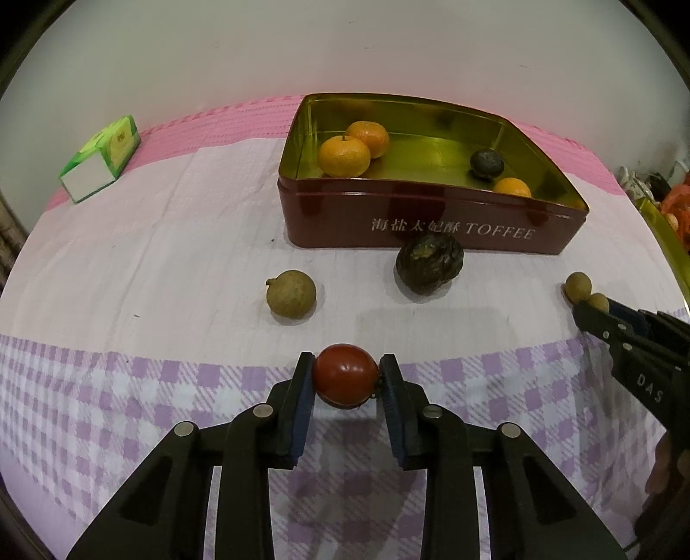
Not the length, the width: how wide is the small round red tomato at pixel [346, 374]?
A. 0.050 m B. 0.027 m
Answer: B. 0.027 m
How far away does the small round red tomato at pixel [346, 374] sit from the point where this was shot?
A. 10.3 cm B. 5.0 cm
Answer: A. 10.3 cm
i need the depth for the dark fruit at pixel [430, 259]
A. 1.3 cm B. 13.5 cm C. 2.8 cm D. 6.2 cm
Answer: B. 13.5 cm
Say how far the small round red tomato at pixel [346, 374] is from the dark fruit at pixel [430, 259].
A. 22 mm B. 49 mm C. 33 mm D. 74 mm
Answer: D. 74 mm
